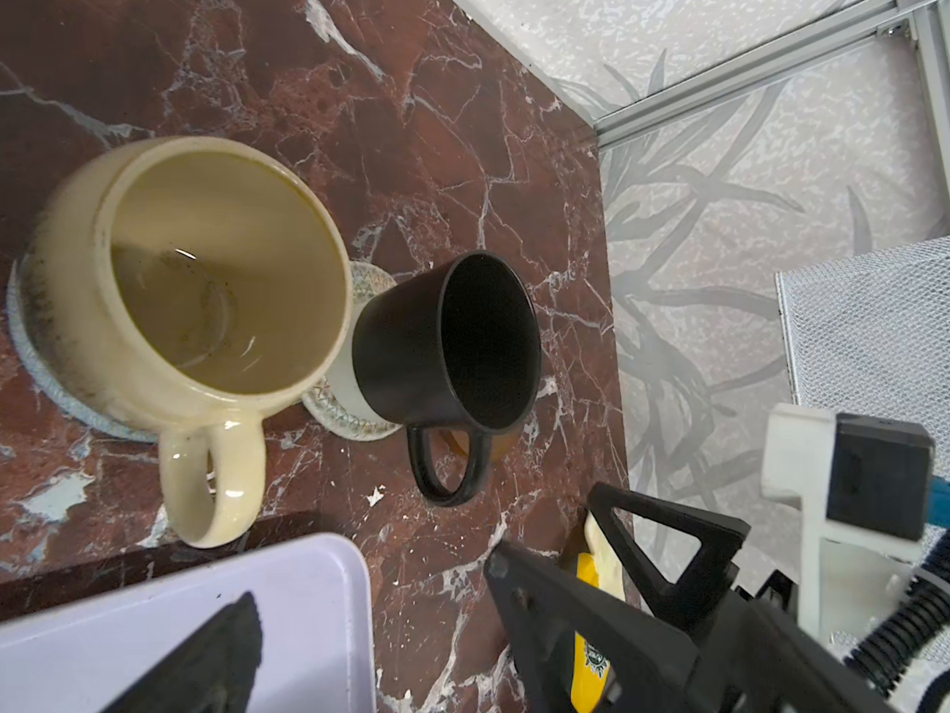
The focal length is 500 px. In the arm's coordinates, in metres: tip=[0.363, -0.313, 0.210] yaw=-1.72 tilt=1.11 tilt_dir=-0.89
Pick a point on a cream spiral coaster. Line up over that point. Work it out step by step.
Cream spiral coaster: pixel (337, 415)
Where the gripper would land: (112, 556)
Gap right in the image ≈ 0.099 m
Gap up in the image ≈ 0.064 m
Image right, in the arm's axes = (cos(yaw), sin(yaw)) = (cos(-1.72), sin(-1.72)) = (-0.149, -0.989)
Image up, in the arm's axes = (-sin(yaw), cos(yaw)) = (0.989, -0.149)
Move = gap right × image right + gap up × image up = 0.099 × (-0.149, -0.989) + 0.064 × (0.989, -0.149) = (0.049, -0.107) m
Target = tip + move = (0.363, -0.313) + (0.049, -0.107) = (0.412, -0.420) m
Distance to move = √(0.049² + (-0.107)²) = 0.118 m
Lined up to begin with (within 0.02 m)? 0.118 ≥ 0.02, so no
